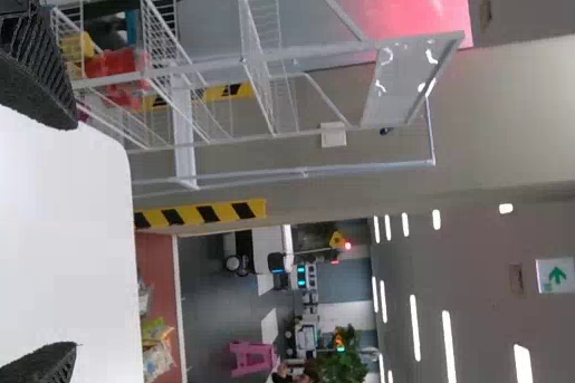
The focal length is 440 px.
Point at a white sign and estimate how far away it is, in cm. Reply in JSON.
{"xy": [556, 271], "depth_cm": 280.0}
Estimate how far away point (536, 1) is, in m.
3.093
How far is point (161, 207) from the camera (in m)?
2.296
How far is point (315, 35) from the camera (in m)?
2.130
